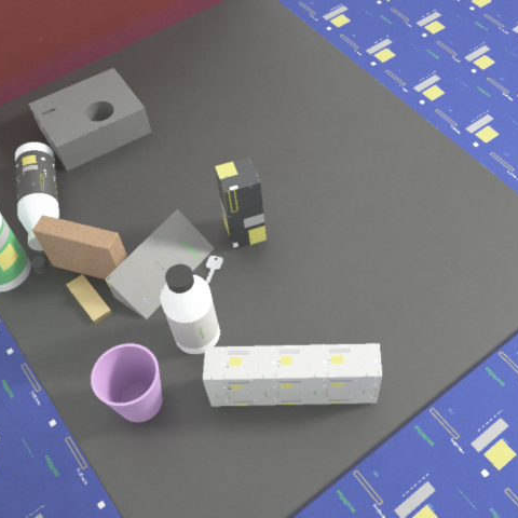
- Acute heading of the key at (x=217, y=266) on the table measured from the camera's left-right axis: 73°
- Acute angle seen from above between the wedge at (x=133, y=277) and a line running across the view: 52°
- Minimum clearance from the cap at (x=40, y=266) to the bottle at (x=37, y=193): 11 millimeters
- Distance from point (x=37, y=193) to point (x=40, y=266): 100 millimeters
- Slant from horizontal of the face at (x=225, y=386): 90°
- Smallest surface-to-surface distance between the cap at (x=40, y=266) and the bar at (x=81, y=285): 42 millimeters
